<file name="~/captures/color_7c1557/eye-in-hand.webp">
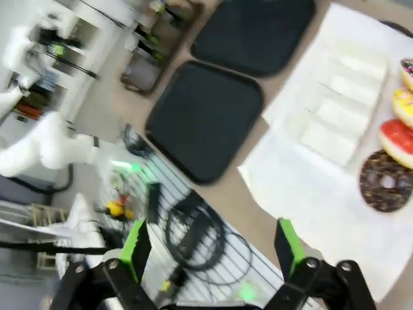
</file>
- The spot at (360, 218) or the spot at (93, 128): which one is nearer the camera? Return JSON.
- {"value": "spot at (360, 218)"}
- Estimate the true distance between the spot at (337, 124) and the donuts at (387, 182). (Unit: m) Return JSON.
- {"value_m": 0.12}
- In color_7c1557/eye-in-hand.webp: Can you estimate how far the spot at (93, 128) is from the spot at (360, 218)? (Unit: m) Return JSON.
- {"value_m": 3.42}
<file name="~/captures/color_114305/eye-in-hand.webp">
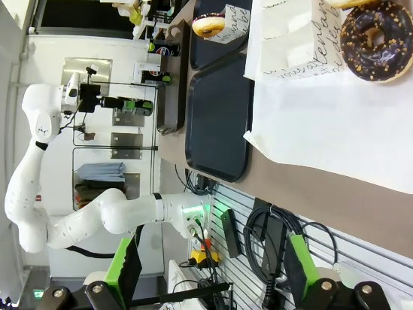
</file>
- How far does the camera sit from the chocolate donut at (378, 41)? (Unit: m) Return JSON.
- {"value_m": 0.23}
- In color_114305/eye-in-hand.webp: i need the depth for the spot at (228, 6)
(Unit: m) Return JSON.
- {"value_m": 0.48}
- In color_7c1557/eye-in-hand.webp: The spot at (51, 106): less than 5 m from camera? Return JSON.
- {"value": true}
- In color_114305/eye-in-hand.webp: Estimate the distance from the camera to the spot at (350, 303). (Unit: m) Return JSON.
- {"value_m": 0.08}
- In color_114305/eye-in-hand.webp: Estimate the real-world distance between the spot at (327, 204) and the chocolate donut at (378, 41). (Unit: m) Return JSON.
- {"value_m": 0.21}
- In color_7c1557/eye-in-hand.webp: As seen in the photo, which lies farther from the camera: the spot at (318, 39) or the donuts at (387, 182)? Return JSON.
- {"value": "spot at (318, 39)"}
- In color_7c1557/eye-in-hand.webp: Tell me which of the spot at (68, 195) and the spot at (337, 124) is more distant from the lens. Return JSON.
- {"value": "spot at (68, 195)"}
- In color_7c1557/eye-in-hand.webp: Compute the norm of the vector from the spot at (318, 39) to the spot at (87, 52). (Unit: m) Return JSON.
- {"value_m": 4.13}
